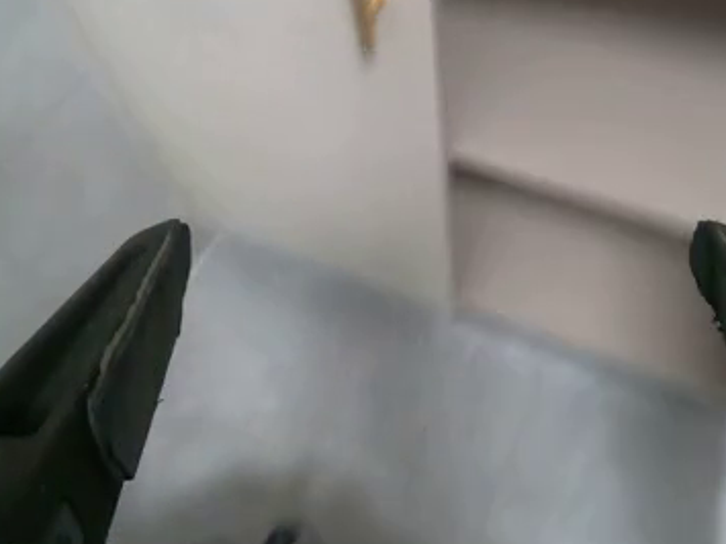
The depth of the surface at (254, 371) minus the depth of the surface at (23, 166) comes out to 10.2 in.
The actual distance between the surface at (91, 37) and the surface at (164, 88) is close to 3.4 in.
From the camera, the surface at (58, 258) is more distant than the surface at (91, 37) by 5.1 in.
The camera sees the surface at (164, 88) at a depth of 27.4 in.
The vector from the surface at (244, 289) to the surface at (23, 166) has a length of 15.5 in.
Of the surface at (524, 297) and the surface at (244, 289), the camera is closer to the surface at (524, 297).
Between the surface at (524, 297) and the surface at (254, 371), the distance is 16.0 in.
